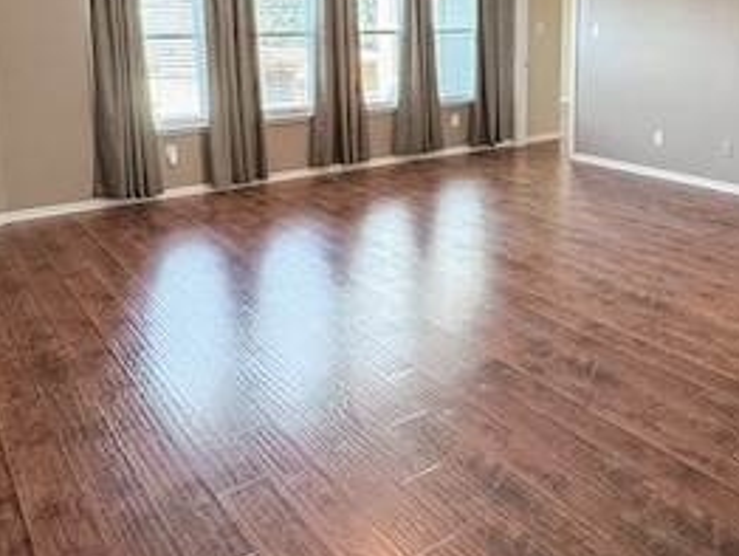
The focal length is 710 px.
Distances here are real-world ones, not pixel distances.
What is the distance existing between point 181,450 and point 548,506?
1.25 m

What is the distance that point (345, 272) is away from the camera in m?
4.28

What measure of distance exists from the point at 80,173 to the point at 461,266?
10.4 ft

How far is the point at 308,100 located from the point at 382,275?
290 centimetres

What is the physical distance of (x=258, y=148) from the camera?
6.32 m

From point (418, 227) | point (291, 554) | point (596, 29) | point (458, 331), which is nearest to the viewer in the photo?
point (291, 554)

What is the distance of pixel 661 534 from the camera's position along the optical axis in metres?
2.10

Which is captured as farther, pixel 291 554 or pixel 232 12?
pixel 232 12

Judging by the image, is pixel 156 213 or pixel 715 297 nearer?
pixel 715 297

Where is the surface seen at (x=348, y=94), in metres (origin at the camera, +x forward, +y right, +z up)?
(6.54, -0.17, 1.74)

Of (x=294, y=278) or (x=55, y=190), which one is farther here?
(x=55, y=190)

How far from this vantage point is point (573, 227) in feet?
16.1

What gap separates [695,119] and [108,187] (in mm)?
4848

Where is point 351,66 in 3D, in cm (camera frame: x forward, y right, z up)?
(645, -15, 199)

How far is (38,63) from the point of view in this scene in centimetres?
531

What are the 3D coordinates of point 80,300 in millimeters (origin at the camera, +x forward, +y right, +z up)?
(4065, -1435, -50)

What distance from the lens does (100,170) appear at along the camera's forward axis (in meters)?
5.80

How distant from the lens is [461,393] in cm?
290

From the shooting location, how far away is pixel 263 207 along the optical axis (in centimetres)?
575

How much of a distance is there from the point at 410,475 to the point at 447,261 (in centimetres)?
206

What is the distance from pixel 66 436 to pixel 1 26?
351 centimetres

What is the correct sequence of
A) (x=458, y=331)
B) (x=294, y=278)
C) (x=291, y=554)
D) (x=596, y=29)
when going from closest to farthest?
(x=291, y=554)
(x=458, y=331)
(x=294, y=278)
(x=596, y=29)

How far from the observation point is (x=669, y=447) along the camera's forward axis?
2.46 meters
